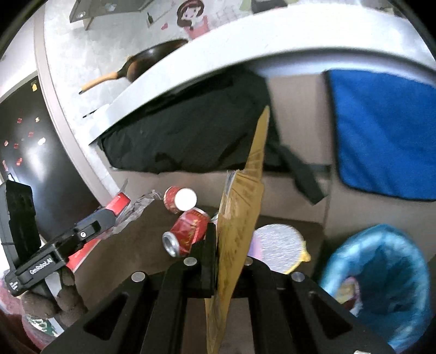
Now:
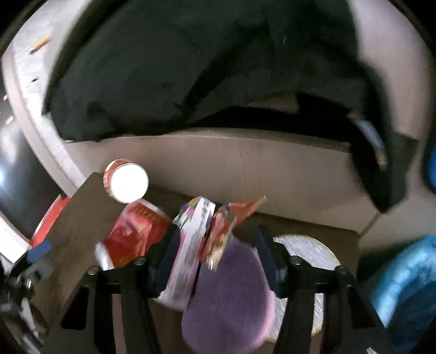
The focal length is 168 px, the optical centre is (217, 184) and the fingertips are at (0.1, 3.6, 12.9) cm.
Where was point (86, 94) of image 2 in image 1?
[156, 146]
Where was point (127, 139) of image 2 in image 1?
[180, 173]
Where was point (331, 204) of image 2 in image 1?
[294, 207]
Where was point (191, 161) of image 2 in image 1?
[220, 187]
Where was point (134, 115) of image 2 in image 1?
[191, 162]
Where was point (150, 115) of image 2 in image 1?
[200, 163]
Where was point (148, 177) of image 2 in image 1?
[196, 195]
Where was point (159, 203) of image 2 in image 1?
[203, 210]
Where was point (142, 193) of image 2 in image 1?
[193, 205]
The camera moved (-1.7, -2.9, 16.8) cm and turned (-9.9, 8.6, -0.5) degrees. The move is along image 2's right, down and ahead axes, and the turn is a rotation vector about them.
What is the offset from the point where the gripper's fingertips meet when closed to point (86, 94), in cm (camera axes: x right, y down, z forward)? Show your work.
In image 1: (156, 146)
Lens distortion: too large to triangulate
Estimated depth ≈ 14.0 cm
Right of the camera ≈ -16.5 cm
Down from the camera ≈ -11.4 cm
Offset = (right, down, depth) - fingertips = (-16.5, -11.4, 14.0) - (0.1, 3.6, 12.9) = (-16.6, -15.0, 1.1) cm
Between the fingers? no
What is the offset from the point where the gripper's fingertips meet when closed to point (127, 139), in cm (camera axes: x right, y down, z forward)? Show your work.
In image 1: (180, 173)
Lens distortion: too large to triangulate
Estimated depth ≈ 21.1 cm
Right of the camera ≈ -12.9 cm
Down from the camera ≈ -6.5 cm
Offset = (right, down, depth) - fingertips = (-12.9, -6.5, 21.1) - (0.1, 3.6, 12.9) = (-13.0, -10.1, 8.2) cm
Between the fingers? no
